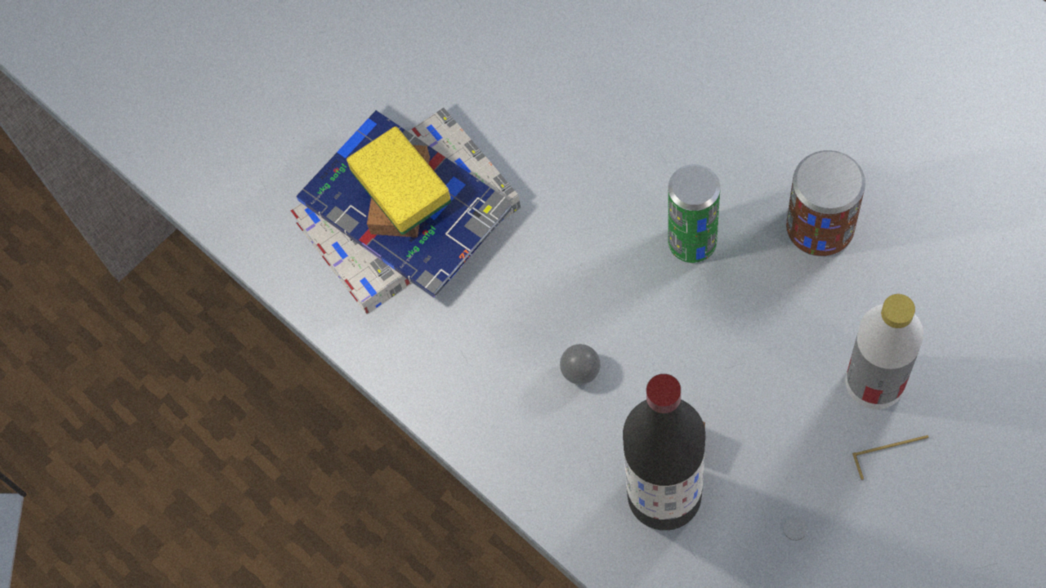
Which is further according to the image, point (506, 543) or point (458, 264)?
point (506, 543)

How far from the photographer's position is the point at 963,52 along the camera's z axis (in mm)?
1832

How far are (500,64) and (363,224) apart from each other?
0.271 m

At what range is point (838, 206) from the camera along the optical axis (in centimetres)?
164.4

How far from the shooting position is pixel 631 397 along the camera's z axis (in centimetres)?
169.4

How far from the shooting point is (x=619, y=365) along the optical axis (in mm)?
1710

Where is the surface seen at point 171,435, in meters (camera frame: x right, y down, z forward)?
(-0.582, 0.235, 2.665)

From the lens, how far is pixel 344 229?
1.756 metres

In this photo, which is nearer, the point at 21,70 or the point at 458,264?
the point at 458,264

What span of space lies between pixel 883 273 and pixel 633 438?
423 millimetres

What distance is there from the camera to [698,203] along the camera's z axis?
163.1 cm

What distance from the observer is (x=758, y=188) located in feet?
5.849

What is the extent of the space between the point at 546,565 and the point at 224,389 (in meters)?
0.621

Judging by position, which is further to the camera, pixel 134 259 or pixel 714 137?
pixel 134 259

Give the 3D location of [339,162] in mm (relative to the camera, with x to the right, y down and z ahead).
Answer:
(-204, -146, 1790)

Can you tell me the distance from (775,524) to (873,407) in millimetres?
161

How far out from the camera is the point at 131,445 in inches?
104.85

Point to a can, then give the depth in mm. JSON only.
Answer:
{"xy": [824, 202], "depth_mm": 1646}

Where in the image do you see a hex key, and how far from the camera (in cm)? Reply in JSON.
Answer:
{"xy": [880, 448], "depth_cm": 164.6}
